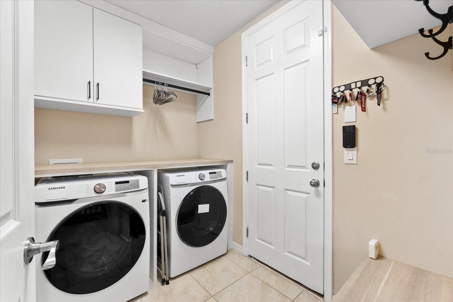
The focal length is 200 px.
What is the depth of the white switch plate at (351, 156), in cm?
139.2
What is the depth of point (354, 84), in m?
1.342
